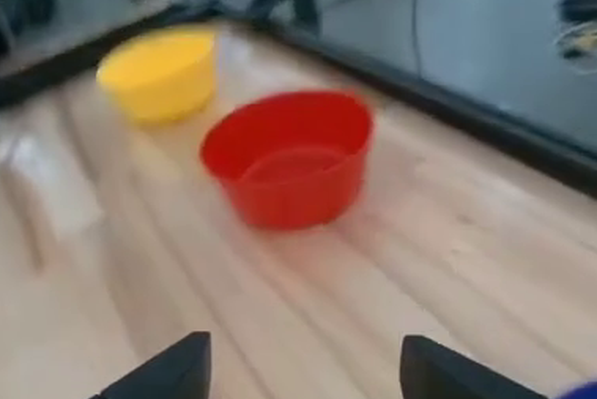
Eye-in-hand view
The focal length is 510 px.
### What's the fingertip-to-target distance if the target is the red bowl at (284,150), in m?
0.302

